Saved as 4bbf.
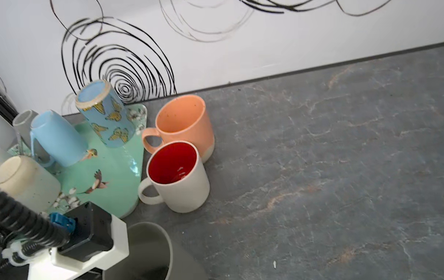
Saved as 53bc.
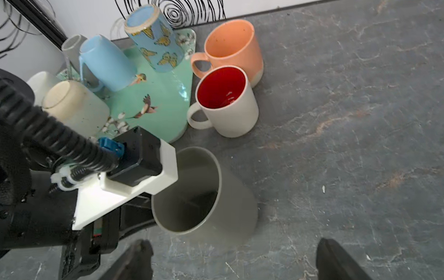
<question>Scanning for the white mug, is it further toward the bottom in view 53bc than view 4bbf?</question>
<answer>no</answer>
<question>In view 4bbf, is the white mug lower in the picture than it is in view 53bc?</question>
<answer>yes</answer>
